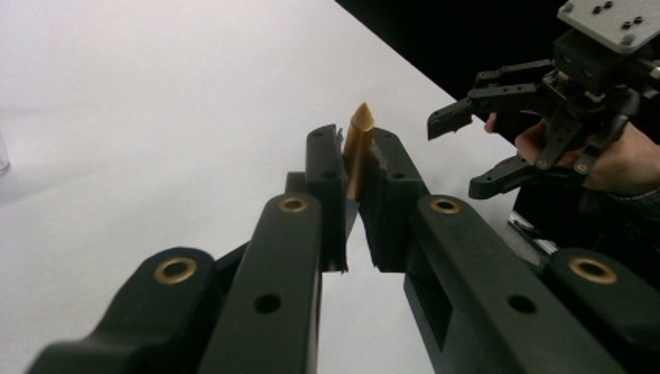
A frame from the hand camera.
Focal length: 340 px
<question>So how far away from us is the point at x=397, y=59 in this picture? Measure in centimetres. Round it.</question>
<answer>About 57 centimetres.</answer>
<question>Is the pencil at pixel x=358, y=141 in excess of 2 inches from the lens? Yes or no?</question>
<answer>Yes.</answer>
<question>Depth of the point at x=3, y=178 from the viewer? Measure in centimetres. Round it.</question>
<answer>About 19 centimetres.</answer>
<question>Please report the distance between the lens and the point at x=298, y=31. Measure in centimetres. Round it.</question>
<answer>About 47 centimetres.</answer>
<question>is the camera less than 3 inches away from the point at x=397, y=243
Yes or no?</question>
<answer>No.</answer>
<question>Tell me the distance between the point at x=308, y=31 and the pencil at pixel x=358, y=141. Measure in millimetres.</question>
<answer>About 438 millimetres.</answer>
